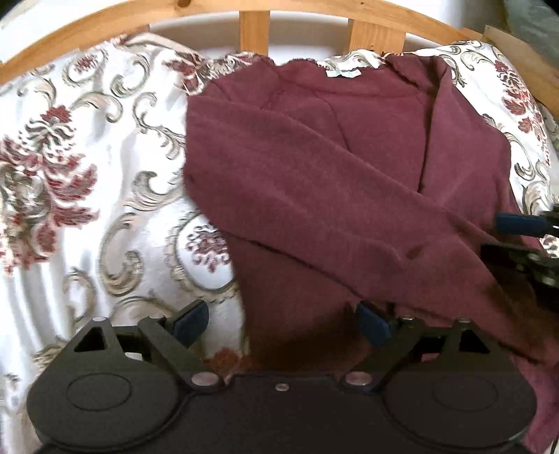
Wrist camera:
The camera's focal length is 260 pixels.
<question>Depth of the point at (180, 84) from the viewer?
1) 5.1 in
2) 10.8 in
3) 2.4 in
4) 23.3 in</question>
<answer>2</answer>
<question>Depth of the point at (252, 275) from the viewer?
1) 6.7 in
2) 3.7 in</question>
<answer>1</answer>
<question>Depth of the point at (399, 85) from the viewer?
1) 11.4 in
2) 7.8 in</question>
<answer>1</answer>
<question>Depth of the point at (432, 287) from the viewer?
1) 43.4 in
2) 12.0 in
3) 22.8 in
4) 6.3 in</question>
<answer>4</answer>
